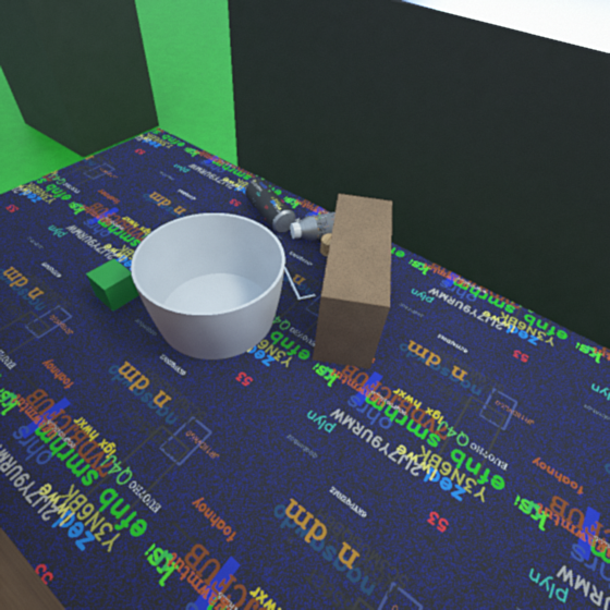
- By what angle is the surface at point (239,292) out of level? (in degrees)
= 0
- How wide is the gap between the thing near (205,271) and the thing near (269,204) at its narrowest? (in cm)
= 13
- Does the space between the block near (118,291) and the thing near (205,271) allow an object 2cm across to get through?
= Yep
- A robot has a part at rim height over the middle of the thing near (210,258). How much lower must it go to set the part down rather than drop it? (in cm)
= 12
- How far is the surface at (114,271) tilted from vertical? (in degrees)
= 90
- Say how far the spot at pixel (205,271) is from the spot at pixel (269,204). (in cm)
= 20
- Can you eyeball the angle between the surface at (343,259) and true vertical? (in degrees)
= 90
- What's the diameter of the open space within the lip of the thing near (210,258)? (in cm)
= 21
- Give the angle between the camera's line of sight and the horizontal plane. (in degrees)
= 48
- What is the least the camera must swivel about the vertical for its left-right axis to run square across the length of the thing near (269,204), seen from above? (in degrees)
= 35
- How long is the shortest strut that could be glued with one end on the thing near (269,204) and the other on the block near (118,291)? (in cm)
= 29
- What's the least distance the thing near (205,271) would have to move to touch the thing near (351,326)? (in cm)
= 6
